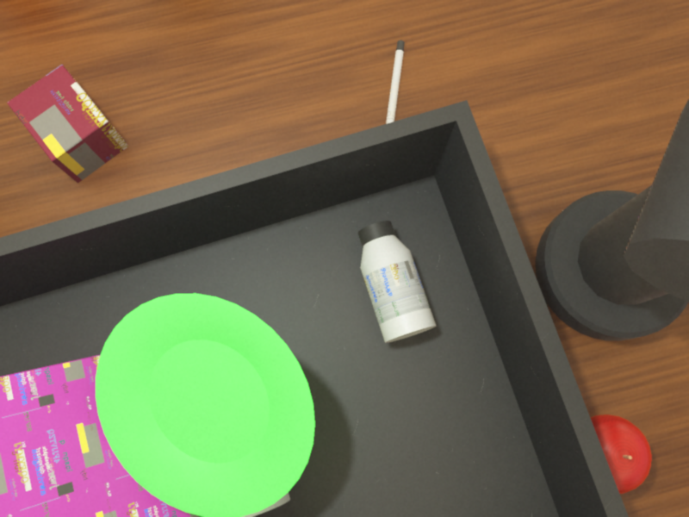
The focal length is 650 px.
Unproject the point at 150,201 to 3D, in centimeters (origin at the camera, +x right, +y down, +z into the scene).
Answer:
(-13.8, -4.1, 46.1)

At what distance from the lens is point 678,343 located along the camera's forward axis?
56.0 cm

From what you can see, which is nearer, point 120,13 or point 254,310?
point 254,310

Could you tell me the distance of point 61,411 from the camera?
458 mm

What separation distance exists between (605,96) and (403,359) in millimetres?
313

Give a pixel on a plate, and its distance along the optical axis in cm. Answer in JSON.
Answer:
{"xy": [205, 405], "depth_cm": 45.2}

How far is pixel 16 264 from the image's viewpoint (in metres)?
0.48

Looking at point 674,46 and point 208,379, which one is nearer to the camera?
point 208,379

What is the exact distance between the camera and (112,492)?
1.497ft

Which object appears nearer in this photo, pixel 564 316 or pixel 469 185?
pixel 469 185

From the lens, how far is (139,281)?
1.860 ft

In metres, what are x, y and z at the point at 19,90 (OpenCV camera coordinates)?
(-0.305, -0.157, 0.609)

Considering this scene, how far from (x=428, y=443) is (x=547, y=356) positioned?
149mm

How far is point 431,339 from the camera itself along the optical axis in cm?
55.7

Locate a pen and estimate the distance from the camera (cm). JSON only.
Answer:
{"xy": [395, 82], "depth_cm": 60.5}

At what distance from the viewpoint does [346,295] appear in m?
0.56

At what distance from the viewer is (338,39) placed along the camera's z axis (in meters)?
0.62

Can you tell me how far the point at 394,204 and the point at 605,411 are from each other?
252mm

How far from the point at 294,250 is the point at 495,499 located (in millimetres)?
267
